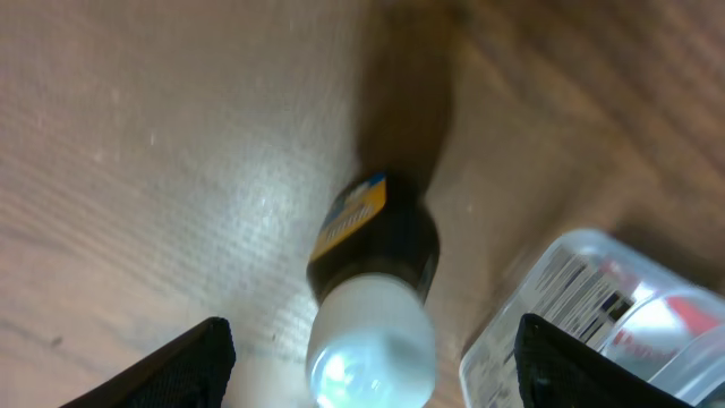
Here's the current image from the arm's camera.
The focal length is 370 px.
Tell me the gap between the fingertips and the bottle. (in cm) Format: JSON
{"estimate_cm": 2.1}
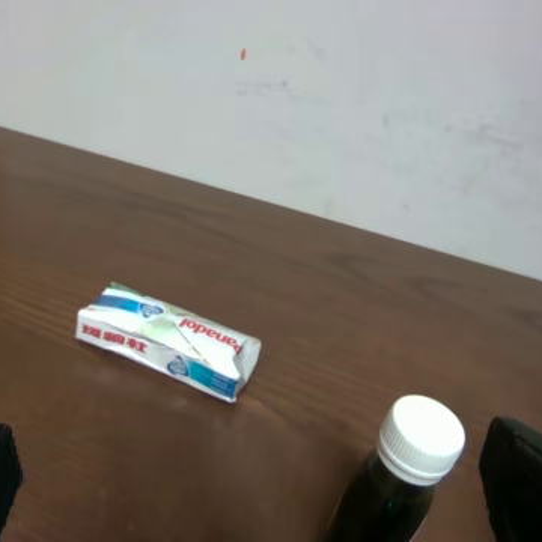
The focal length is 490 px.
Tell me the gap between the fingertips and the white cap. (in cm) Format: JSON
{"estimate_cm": 11.5}
